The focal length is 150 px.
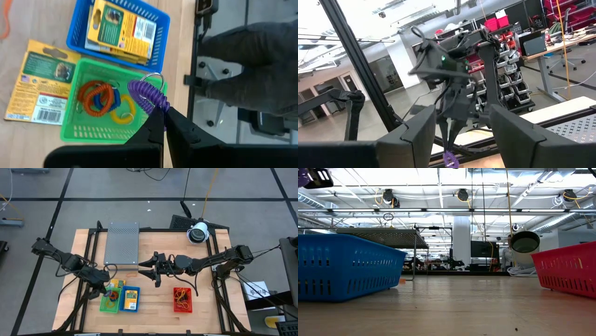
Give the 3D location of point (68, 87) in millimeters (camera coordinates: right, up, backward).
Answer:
(-127, -2, -234)

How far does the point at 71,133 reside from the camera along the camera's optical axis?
21.0 cm

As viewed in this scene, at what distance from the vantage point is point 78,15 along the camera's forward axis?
21.0 centimetres

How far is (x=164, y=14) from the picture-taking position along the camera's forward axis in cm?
27.3

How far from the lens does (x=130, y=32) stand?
0.857 feet

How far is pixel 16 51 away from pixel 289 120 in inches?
62.62

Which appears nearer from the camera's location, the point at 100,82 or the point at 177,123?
the point at 177,123

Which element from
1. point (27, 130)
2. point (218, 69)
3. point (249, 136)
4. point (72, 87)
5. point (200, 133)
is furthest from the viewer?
point (249, 136)

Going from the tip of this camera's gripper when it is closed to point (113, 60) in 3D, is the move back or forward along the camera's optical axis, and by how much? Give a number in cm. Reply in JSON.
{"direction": "forward", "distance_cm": 12.0}

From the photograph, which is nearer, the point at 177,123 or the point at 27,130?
the point at 177,123

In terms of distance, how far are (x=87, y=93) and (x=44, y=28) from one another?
12.0 cm

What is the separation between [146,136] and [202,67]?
4.923ft

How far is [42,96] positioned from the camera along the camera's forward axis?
8.58 inches

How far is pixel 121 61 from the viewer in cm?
23.3

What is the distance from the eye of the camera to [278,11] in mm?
2502

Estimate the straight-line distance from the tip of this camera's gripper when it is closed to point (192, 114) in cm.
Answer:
29.0

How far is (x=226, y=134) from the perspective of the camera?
1.72 metres

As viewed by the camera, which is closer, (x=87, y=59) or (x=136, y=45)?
(x=87, y=59)

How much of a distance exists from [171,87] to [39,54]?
0.827 feet

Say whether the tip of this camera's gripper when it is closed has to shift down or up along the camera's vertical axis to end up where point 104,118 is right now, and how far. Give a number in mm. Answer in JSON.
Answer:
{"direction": "down", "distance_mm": 39}

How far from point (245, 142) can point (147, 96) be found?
2180mm

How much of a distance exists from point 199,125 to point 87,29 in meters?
1.49

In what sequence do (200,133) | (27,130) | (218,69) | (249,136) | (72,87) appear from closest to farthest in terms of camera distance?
(200,133), (72,87), (27,130), (218,69), (249,136)

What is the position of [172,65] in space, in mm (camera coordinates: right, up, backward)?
(52, 47, -353)

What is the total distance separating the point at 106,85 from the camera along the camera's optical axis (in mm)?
242

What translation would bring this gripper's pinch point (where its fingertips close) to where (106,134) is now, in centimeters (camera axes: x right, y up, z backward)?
(-7.9, -5.8, -13.1)

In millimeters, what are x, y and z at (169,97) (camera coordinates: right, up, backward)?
(45, -26, -346)
